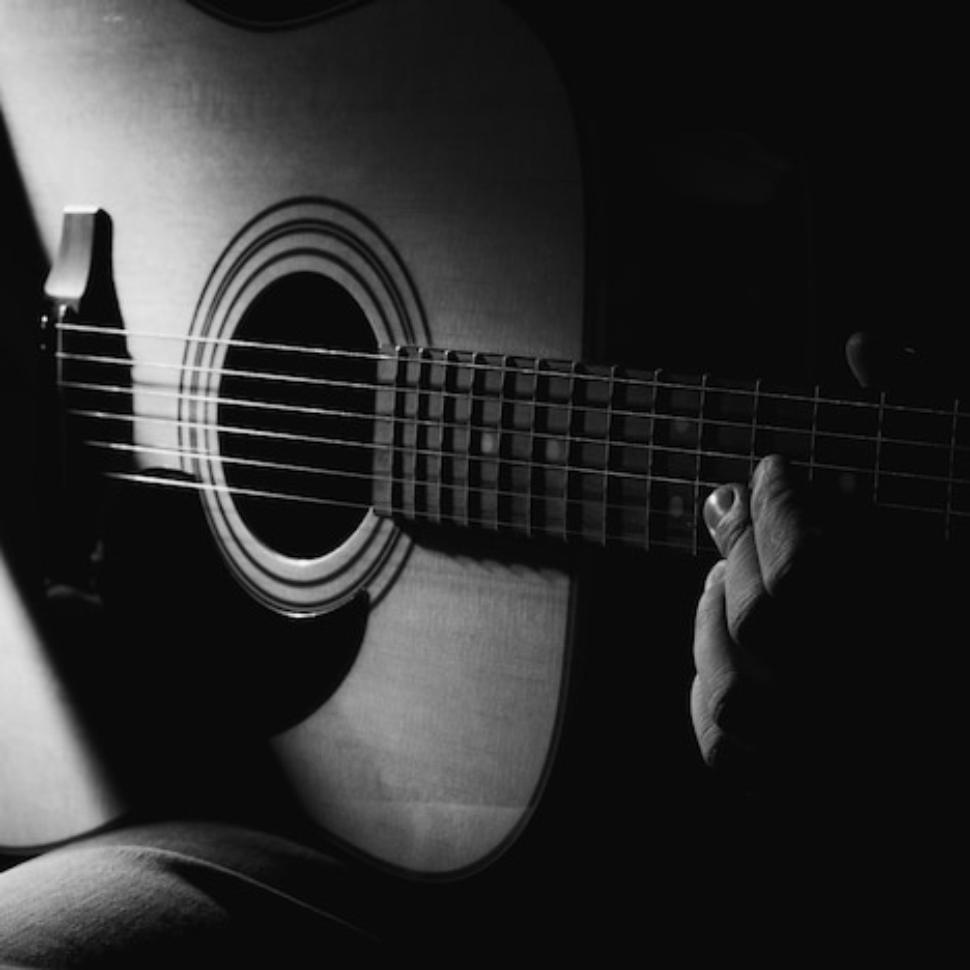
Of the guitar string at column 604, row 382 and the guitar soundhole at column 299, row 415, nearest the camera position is the guitar string.
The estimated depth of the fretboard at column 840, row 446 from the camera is 526 mm.
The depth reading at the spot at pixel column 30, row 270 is 694 mm.
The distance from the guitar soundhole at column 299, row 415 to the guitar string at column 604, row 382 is 139 mm.
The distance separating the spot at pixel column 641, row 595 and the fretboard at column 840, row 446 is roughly 94 mm.
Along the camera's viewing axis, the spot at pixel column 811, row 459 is 530 mm out.
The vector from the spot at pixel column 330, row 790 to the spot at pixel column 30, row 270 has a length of 225 mm.
